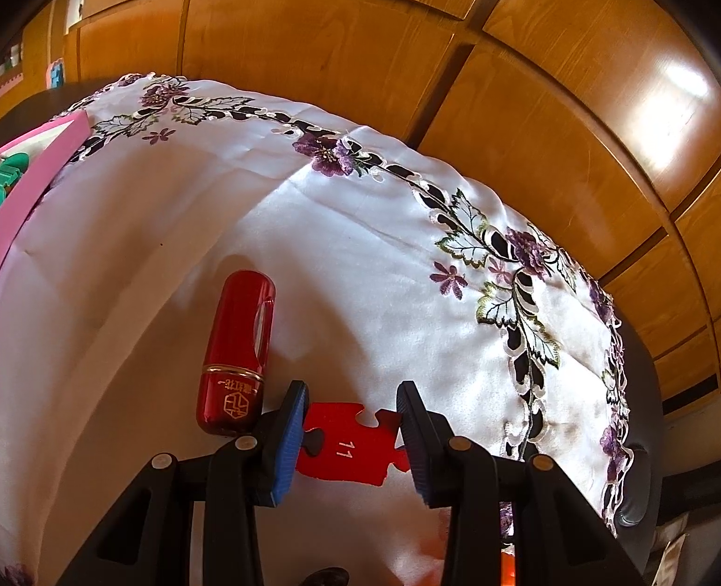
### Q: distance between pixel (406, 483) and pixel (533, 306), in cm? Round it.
18 centimeters

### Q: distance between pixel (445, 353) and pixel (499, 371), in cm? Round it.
4 centimeters

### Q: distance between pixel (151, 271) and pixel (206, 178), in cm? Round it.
8 centimeters

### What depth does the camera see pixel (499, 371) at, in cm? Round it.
17 centimeters

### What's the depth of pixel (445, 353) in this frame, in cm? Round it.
16 centimeters

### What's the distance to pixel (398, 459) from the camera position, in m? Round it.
0.10 meters

